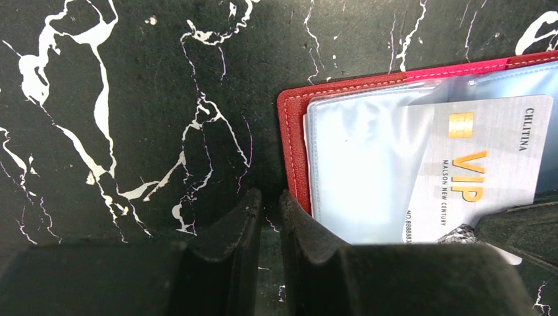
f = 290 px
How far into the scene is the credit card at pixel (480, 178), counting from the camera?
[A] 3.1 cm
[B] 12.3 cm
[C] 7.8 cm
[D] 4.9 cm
[B] 12.3 cm
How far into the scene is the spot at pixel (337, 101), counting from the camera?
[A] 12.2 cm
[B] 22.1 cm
[A] 12.2 cm
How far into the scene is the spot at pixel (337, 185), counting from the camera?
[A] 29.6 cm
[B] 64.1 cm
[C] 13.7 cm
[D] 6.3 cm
[C] 13.7 cm
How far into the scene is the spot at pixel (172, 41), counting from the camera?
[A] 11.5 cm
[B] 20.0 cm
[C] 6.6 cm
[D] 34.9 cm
[A] 11.5 cm
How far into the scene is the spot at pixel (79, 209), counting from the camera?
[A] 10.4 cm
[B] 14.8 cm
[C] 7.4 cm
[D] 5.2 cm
[B] 14.8 cm
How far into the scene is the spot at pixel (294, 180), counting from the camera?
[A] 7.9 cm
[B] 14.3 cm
[B] 14.3 cm
